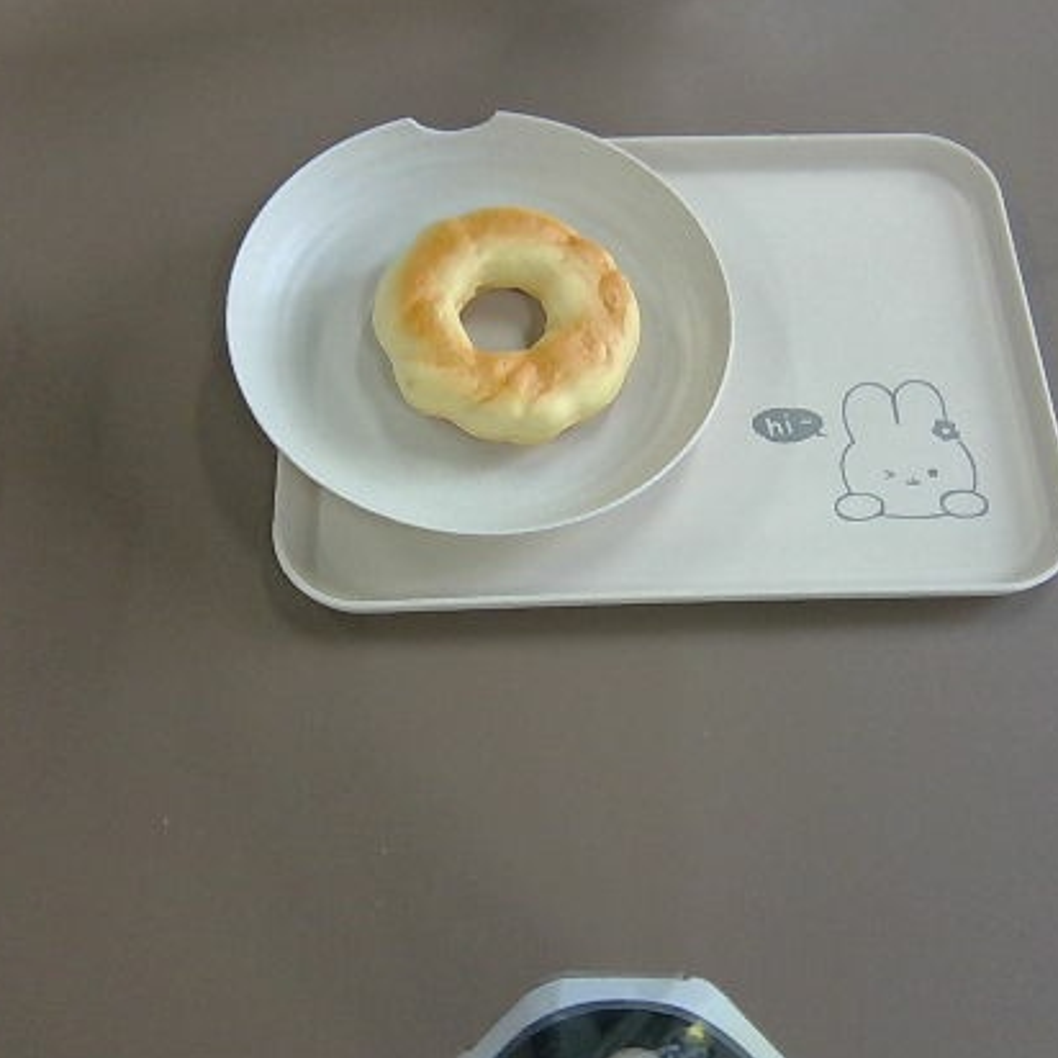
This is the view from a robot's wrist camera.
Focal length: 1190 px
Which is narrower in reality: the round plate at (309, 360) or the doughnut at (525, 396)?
doughnut
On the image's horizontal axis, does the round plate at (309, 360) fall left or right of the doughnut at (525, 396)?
left
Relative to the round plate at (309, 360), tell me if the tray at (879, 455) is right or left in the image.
right
